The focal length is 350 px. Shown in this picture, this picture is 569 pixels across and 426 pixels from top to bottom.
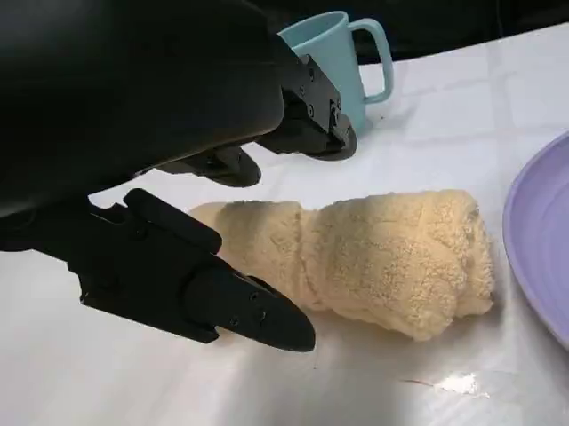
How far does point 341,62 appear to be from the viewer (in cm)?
26.5

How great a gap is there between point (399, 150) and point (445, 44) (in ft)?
1.67

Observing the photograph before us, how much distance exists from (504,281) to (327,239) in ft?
0.30

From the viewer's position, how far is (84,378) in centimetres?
24.2

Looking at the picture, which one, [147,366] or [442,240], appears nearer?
[442,240]

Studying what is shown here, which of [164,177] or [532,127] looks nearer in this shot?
[532,127]

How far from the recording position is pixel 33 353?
11.36 inches

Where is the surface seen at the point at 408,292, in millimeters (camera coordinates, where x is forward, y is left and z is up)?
(136, -46, -31)

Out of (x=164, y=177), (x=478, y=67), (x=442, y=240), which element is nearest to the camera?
(x=442, y=240)

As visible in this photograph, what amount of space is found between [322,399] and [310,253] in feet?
0.23

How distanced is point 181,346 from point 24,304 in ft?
0.79

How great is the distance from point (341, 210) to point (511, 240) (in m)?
0.07

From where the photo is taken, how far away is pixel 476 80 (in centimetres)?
32.0

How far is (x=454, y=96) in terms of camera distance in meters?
0.31

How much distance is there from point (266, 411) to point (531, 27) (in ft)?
2.36

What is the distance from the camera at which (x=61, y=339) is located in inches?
11.33

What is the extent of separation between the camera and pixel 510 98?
0.915ft

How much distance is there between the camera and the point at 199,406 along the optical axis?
19.0 centimetres

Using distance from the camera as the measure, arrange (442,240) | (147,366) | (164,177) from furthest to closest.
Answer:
(164,177)
(147,366)
(442,240)

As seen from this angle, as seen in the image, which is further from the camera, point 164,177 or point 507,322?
point 164,177

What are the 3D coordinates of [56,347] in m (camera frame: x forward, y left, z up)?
(0.282, 0.190, -0.109)

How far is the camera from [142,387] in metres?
0.22

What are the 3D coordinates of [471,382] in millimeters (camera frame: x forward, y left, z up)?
(146, -77, -71)
